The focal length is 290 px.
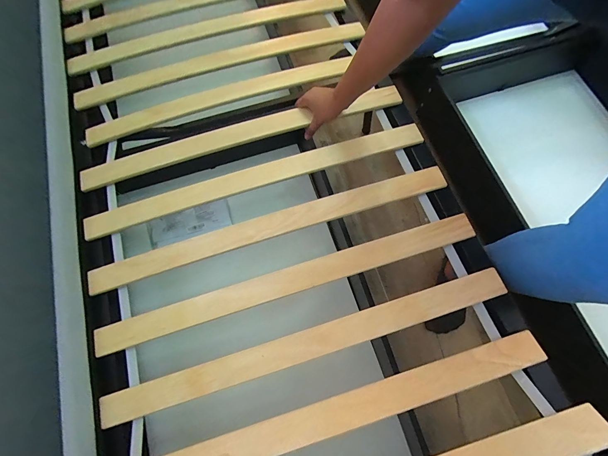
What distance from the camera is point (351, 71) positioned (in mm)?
526

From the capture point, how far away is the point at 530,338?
494mm

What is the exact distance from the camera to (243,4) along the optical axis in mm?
925

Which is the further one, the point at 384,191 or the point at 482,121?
the point at 482,121

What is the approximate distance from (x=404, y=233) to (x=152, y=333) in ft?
1.647

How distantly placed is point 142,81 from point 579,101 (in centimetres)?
124.6

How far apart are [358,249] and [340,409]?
0.267 meters

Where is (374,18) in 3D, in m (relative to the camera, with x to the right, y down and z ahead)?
(0.106, -0.316, 0.437)

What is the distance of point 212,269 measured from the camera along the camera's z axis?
29.41 inches

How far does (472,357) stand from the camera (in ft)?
1.590

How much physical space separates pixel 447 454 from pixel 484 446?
52 millimetres

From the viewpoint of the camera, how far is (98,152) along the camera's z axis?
669mm

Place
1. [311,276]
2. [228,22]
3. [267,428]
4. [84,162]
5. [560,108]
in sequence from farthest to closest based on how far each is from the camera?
[560,108] > [228,22] > [84,162] > [311,276] > [267,428]

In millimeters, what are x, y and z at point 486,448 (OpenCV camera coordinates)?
(254, 308, 405)

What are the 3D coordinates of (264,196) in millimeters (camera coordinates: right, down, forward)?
(-116, -92, 852)

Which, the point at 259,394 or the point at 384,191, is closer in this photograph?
the point at 384,191

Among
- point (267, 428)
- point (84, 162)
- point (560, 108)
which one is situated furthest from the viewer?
point (560, 108)

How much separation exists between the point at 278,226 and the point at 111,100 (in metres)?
0.522

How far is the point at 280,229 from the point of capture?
0.573 meters

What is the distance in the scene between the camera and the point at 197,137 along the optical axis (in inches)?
24.85

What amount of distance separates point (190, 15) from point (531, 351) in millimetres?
1087

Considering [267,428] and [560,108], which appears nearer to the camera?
[267,428]

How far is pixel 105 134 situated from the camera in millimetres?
637
